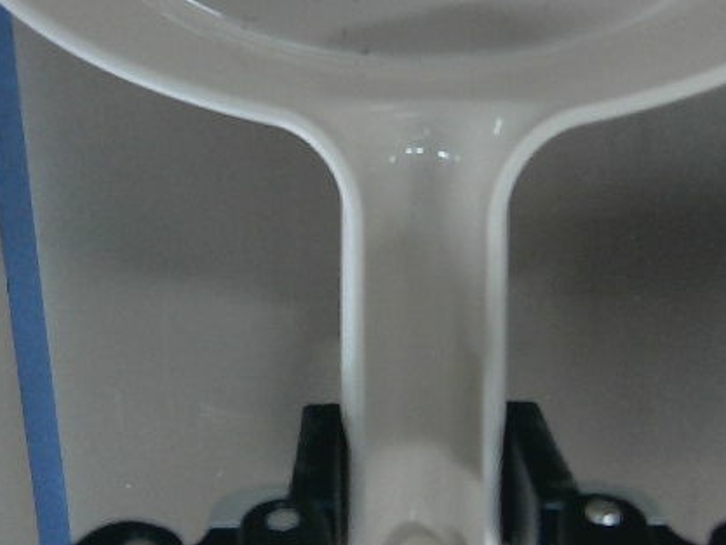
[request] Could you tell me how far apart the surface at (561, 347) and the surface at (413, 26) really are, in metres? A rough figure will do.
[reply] about 0.09 metres
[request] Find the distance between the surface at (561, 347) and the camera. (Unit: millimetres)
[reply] about 222 millimetres
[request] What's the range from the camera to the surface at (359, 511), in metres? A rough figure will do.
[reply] about 0.16 metres
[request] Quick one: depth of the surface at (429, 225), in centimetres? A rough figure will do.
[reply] about 16 centimetres
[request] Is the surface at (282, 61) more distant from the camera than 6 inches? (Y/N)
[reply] Y
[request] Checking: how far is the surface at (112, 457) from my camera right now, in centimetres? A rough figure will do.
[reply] about 24 centimetres
